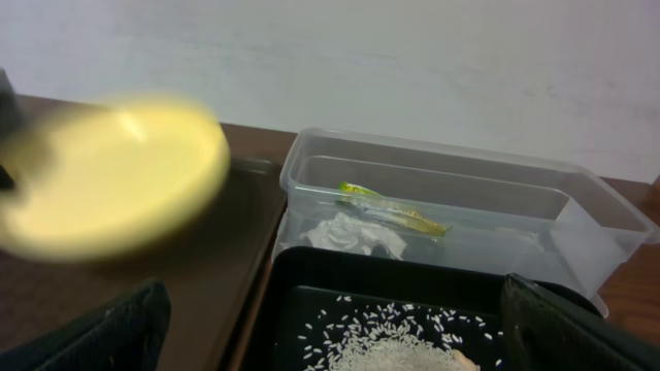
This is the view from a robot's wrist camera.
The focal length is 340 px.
Along where the gripper points, the separation between its tips and the black tray at pixel (317, 274) is 17.1 cm.
Aligning the TCP with the black tray at pixel (317, 274) requires a shift to the left.
